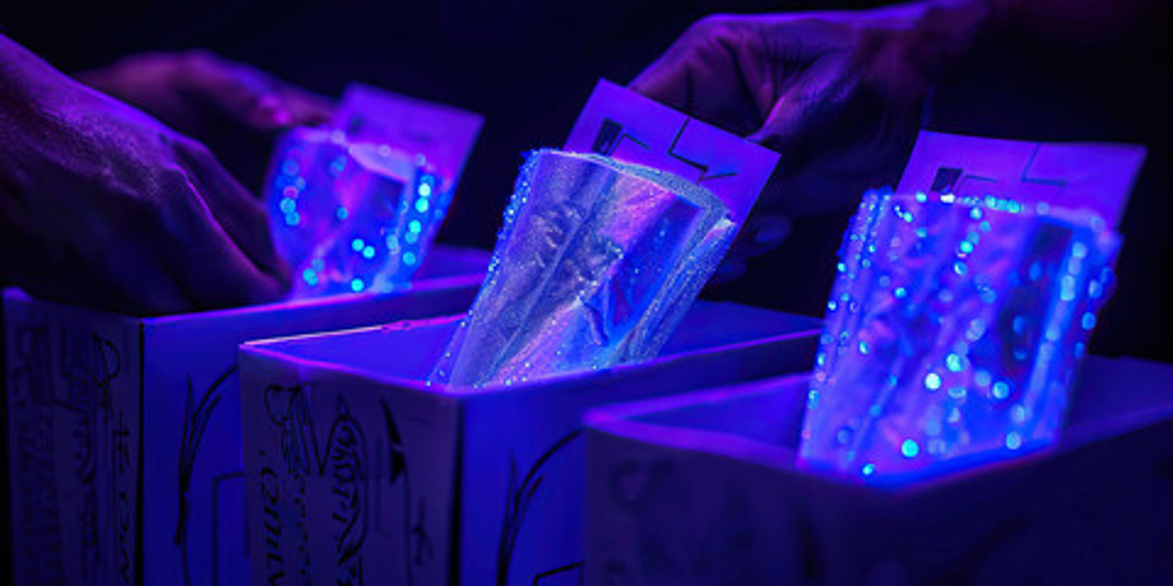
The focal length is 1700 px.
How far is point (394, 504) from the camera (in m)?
0.717
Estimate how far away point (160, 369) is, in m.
0.817
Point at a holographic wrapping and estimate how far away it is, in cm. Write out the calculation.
Location: (951, 333)
Edge pixels: (805, 465), (1088, 216)
Size in the image = √((1088 - 805)² + (465 - 216)²) = 377 px
Real size ≈ 15.0 cm
Depth = focal length × real size / size in the image = 1700 × 15.0 / 377 = 67.6 cm
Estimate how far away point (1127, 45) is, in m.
0.778
